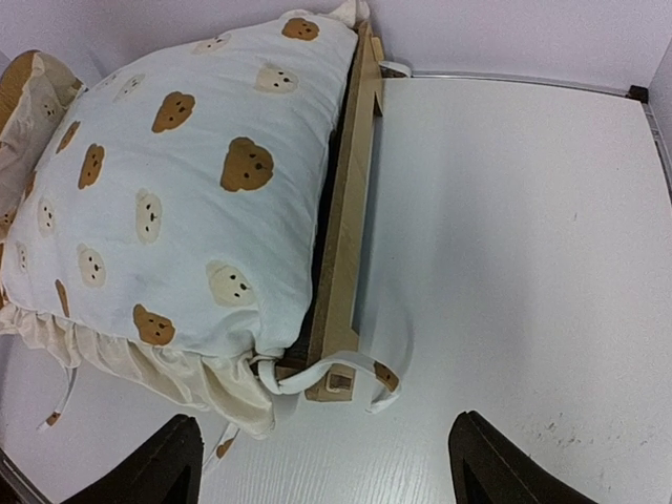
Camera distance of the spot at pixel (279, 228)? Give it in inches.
Maybe 8.5 in.
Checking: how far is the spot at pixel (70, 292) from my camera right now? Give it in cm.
26.8 cm or so.
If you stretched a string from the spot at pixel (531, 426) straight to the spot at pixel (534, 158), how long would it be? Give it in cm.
28.0 cm or so.
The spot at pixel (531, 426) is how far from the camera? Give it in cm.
Maybe 25.6 cm.
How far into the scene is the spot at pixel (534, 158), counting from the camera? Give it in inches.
It's 13.8 in away.
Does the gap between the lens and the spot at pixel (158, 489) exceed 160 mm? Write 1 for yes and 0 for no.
0
